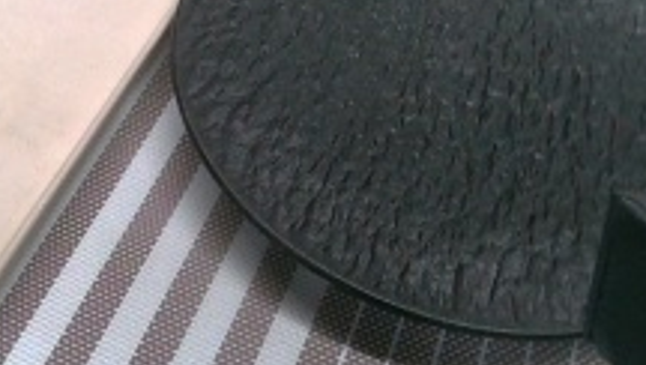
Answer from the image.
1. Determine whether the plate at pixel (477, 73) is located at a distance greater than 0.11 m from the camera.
Yes
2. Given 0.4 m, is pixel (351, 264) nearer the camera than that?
Yes
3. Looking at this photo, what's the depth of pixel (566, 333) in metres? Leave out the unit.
0.194
